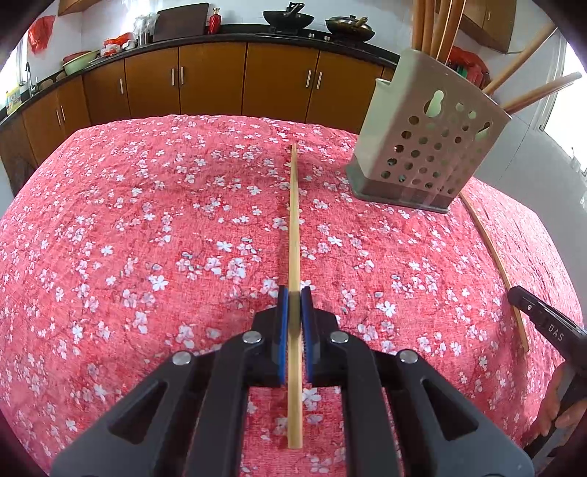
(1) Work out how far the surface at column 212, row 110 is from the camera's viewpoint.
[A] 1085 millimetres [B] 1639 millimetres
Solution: A
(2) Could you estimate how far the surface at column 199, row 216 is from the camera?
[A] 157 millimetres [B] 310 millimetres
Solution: A
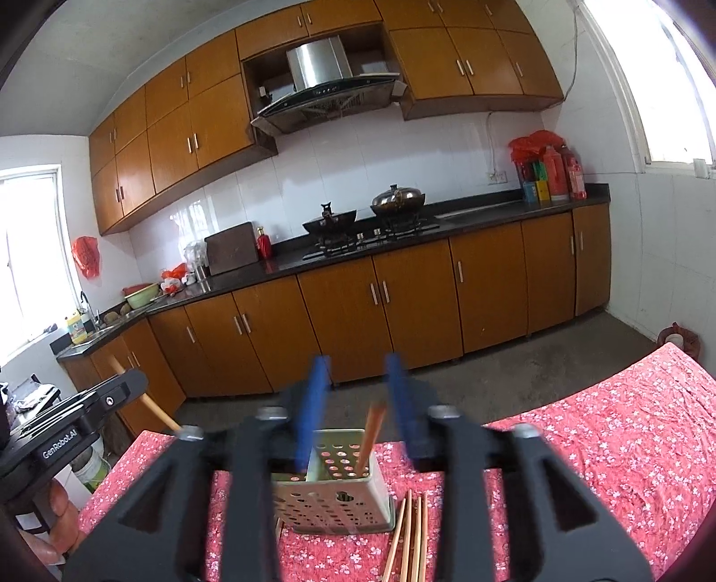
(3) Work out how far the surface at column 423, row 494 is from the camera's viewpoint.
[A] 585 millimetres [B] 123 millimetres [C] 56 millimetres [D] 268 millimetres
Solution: D
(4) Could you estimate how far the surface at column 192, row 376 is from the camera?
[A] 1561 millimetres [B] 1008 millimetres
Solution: A
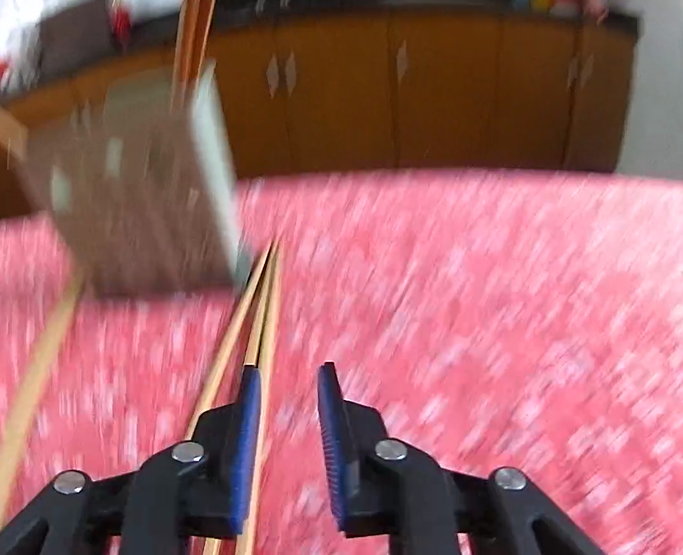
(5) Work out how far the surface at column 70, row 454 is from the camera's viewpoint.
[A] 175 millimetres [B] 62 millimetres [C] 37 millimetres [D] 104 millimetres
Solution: A
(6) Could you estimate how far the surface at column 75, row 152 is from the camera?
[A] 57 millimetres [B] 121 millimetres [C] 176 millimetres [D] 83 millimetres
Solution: C
